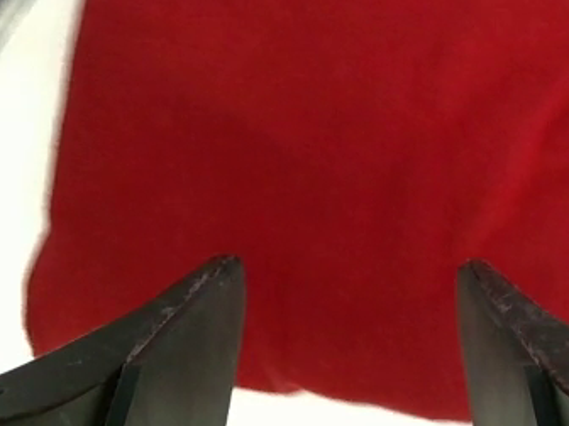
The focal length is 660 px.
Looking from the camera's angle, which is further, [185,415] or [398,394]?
[398,394]

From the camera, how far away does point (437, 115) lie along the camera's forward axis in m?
0.246

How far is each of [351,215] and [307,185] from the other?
2.0 cm

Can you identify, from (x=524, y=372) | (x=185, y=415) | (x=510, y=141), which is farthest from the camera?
(x=510, y=141)

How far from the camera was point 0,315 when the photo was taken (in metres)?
0.258

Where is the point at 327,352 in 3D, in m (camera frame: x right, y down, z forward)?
(0.016, 0.052, 0.248)

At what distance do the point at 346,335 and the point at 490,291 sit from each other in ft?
0.452

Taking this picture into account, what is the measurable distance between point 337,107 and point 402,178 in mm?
36

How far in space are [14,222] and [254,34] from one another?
112 mm

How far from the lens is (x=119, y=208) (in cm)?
25.0

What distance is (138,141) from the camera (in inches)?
9.80

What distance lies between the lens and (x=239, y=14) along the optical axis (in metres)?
0.247

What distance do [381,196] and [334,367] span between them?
0.066 meters

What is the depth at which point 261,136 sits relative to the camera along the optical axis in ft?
0.816

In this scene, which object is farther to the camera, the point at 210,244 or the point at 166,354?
the point at 210,244

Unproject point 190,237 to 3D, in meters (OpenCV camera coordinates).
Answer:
(-0.034, 0.009, 0.250)

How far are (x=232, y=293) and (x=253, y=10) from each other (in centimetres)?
14.0

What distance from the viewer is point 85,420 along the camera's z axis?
74mm

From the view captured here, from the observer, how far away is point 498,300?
11.0 cm

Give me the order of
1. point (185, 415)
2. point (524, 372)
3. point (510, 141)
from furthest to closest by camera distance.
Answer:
1. point (510, 141)
2. point (185, 415)
3. point (524, 372)

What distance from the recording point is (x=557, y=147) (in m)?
0.248

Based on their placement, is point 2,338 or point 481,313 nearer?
point 481,313

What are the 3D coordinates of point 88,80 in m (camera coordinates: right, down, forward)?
(-0.070, -0.048, 0.249)
